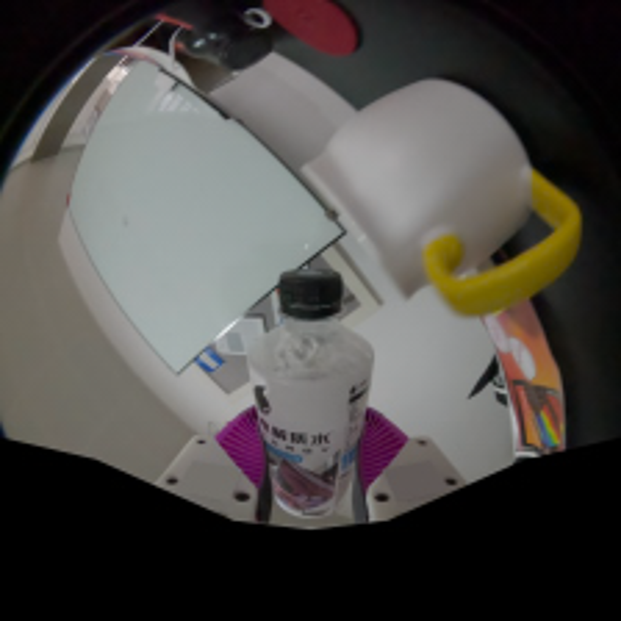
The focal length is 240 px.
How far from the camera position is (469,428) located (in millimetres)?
1282

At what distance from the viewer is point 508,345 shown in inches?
8.38

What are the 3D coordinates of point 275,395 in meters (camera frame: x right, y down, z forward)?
(-0.014, 0.034, 0.091)

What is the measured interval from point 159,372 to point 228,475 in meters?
1.733

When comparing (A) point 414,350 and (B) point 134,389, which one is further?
(B) point 134,389

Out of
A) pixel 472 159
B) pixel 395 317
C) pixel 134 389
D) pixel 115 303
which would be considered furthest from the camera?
pixel 134 389

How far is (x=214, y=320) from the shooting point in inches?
27.26

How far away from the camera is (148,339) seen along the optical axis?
33.43 inches

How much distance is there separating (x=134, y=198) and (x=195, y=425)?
1.691 meters

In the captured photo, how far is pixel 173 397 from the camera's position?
4.930 feet

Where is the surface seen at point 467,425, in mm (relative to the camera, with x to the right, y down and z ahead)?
(1085, 805, 1271)

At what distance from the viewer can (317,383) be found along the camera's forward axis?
0.086 m

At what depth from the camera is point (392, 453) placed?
93mm

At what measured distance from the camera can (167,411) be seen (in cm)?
156.2

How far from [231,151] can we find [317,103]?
0.536m

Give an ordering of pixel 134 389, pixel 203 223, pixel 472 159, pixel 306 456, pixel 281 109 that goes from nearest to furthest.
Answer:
1. pixel 472 159
2. pixel 306 456
3. pixel 203 223
4. pixel 281 109
5. pixel 134 389

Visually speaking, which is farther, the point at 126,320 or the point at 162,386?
the point at 162,386

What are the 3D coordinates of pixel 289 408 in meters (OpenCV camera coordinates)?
(-0.008, 0.039, 0.091)

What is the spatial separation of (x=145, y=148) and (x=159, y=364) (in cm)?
136.2

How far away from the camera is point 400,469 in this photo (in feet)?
0.257

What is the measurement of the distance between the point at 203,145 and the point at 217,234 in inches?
9.55

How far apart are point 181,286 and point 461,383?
1.424m

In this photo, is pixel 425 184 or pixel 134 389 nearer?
pixel 425 184
